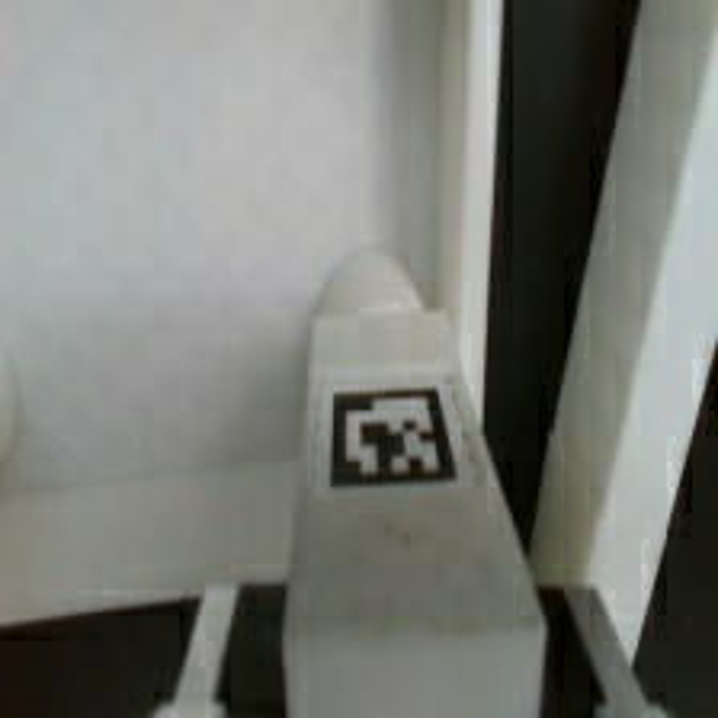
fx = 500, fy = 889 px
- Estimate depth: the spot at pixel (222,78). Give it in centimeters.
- 13.3cm or so.
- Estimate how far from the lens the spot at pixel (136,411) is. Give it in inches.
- About 5.9in from the camera.
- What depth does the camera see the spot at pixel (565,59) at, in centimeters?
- That's 14.2cm.
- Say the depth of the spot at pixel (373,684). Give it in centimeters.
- It's roughly 6.3cm from the lens.
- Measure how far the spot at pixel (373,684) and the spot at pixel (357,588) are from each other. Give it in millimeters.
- The distance is about 7mm.
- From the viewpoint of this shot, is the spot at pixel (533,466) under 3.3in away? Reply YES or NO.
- NO.
